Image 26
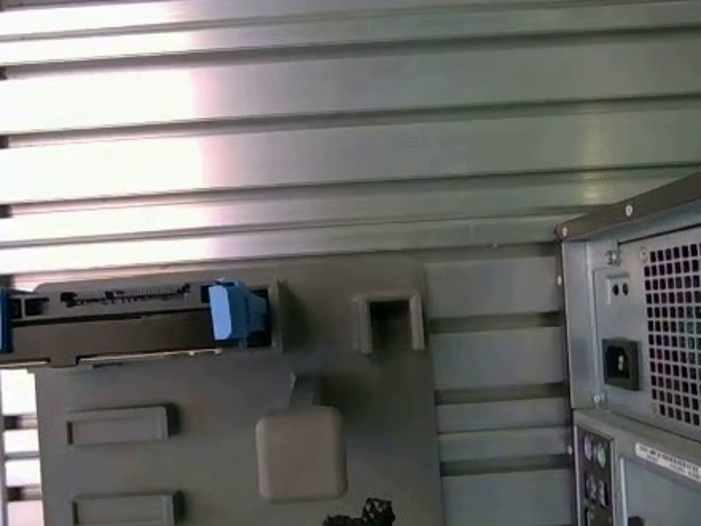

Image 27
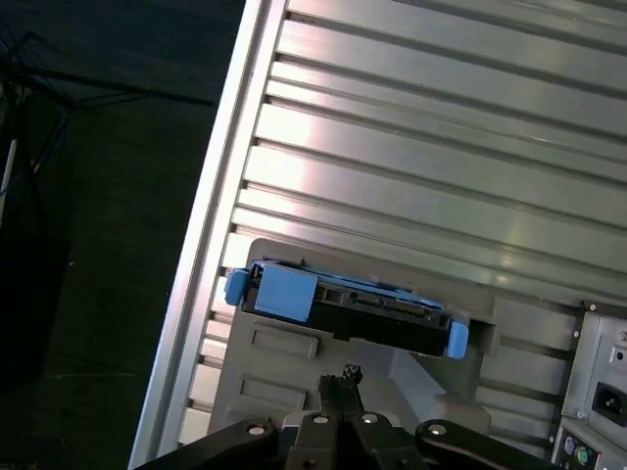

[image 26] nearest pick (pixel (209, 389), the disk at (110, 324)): The disk at (110, 324).
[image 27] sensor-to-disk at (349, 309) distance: 19 cm.
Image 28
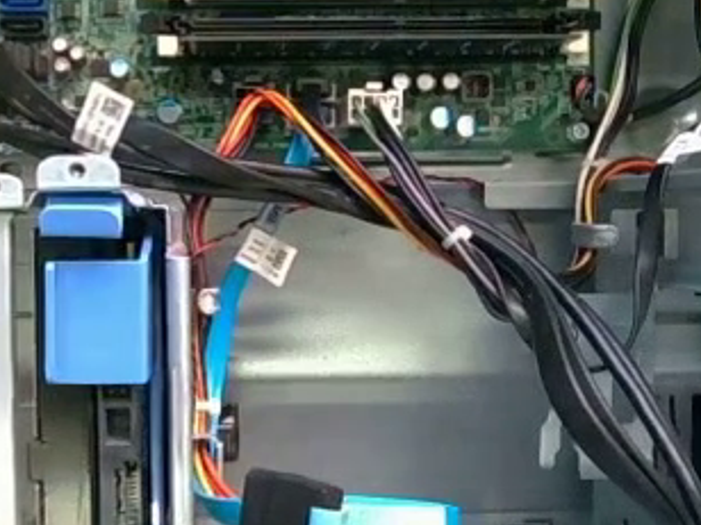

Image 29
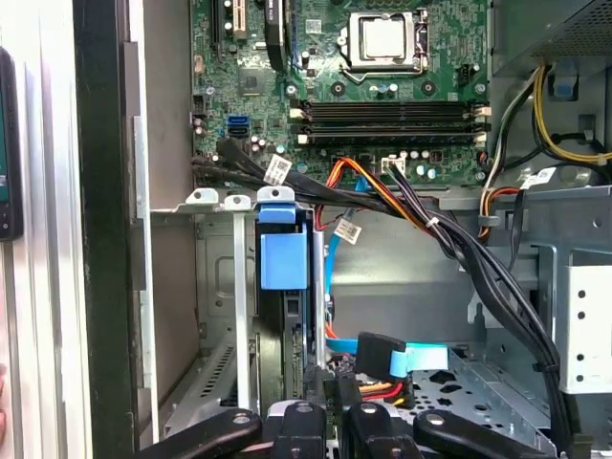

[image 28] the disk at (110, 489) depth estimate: 19 cm.
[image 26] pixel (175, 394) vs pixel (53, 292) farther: Pixel (175, 394).
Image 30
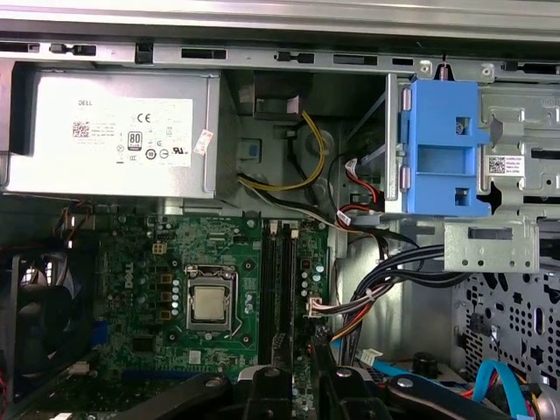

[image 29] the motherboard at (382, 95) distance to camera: 31 cm.
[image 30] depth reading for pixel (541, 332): 26 cm.
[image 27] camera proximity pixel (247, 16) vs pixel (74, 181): Pixel (247, 16).
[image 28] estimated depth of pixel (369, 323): 35 cm.
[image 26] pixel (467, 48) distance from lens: 37 cm.
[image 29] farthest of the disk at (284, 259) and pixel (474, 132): Pixel (474, 132).
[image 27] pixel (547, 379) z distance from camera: 34 cm.
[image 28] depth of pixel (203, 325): 28 cm.
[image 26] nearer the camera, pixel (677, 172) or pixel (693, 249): Pixel (693, 249).
